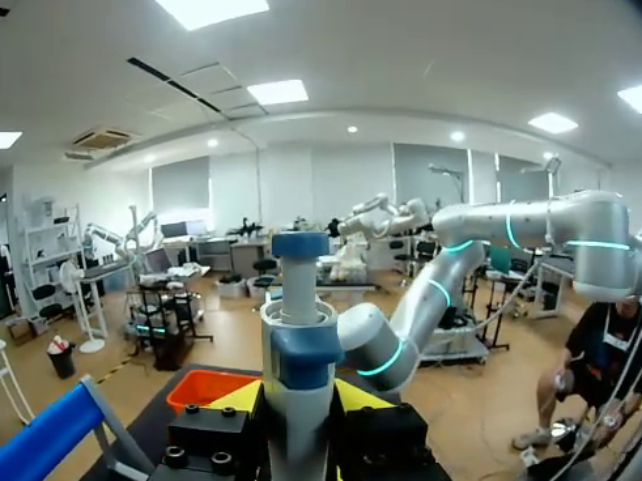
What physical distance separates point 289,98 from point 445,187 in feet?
11.680

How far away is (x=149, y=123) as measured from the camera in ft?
9.880

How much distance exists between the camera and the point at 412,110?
3.437 m

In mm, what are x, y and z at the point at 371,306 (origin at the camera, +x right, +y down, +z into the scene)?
(91, 115, 475)

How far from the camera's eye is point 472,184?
5.178 meters

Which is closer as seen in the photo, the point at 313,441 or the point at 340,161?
the point at 313,441

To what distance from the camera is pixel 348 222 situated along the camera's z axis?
183.2cm

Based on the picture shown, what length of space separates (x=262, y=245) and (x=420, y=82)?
3.148 m

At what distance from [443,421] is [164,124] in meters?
4.476

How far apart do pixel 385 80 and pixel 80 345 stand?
14.461 ft

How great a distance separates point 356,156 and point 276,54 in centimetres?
331.8

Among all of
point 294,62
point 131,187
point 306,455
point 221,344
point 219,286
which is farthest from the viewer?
point 131,187

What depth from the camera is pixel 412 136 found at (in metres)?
4.569

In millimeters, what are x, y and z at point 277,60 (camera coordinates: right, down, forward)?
(-342, -1652, 2119)

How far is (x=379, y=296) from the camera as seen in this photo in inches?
149.79

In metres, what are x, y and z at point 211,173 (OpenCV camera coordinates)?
(-2.233, -1.457, 5.351)

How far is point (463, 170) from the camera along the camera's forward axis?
5074mm

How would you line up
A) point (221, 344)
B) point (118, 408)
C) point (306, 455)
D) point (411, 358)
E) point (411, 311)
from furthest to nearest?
point (221, 344) → point (118, 408) → point (411, 311) → point (411, 358) → point (306, 455)

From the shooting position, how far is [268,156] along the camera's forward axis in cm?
523.9

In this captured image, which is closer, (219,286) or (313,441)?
(313,441)

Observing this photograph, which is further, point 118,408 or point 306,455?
point 118,408

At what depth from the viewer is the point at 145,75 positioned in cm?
179.5

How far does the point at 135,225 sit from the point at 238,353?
1.893 metres
